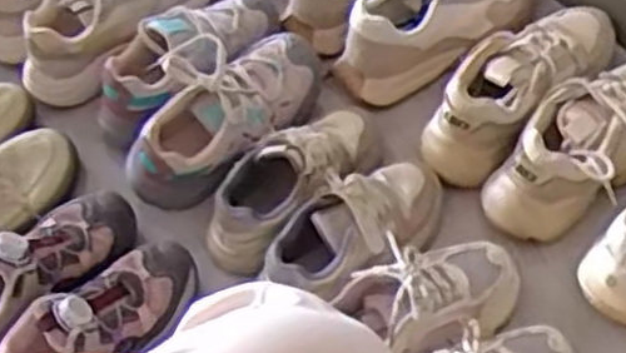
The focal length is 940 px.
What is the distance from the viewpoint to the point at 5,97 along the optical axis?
1.020m

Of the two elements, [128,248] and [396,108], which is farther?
[396,108]

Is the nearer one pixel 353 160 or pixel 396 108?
pixel 353 160

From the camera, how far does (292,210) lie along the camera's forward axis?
0.881 m

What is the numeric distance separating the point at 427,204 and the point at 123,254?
301mm

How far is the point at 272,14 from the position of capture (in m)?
1.066

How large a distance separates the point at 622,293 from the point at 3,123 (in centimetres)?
65.7

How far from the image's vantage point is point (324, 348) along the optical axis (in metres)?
0.419

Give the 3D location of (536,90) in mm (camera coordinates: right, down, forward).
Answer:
(221, -85, 923)

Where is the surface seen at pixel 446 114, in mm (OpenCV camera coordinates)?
(131, -61, 921)

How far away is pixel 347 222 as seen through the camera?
2.901ft

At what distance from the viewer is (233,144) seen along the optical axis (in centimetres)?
92.9

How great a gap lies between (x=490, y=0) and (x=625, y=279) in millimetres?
363

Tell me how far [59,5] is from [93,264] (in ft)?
1.000

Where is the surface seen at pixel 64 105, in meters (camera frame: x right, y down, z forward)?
(-0.279, -0.079, 1.053)

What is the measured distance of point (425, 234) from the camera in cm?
93.1

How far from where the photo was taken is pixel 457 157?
0.930 metres

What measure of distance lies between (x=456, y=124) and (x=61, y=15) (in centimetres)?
44.5

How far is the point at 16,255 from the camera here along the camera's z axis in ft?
2.750

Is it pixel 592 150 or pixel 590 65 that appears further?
pixel 590 65

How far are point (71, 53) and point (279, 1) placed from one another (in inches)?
9.64
